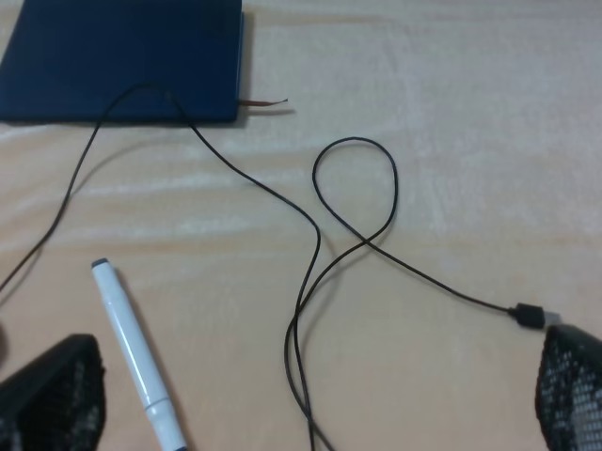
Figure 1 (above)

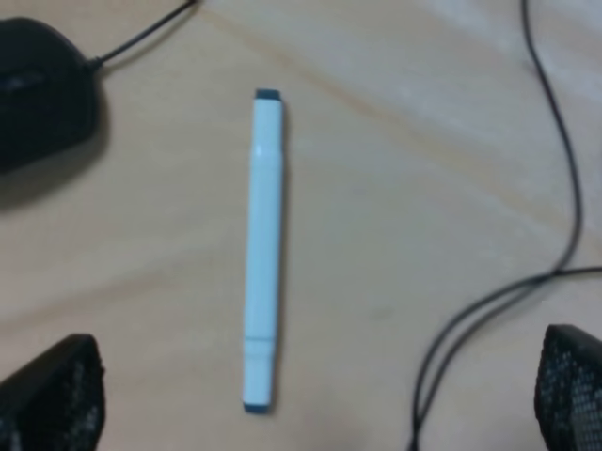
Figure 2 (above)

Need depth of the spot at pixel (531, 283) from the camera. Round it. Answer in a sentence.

It's roughly 28 centimeters from the lens.

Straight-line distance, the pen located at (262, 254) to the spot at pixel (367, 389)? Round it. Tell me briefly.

approx 8 centimeters

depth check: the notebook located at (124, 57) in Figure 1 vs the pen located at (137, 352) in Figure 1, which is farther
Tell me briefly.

Looks like the notebook.

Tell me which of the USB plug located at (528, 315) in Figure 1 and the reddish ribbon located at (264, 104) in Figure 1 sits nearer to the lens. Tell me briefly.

Looks like the USB plug.

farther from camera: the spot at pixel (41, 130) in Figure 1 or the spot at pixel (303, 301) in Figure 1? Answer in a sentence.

That's the spot at pixel (41, 130) in Figure 1.

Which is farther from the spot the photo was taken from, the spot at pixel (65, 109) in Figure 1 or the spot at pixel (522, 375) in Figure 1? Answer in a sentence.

My answer is the spot at pixel (65, 109) in Figure 1.

